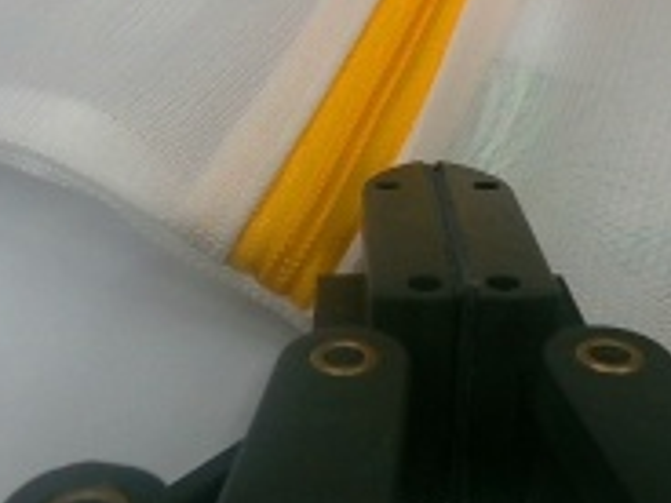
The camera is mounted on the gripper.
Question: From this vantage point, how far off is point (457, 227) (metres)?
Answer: 0.088

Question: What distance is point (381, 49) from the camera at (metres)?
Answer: 0.119

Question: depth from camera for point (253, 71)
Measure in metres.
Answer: 0.113

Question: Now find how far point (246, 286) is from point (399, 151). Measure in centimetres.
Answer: 2.9

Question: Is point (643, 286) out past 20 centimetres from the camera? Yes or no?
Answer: No.

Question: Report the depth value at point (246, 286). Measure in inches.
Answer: 4.2

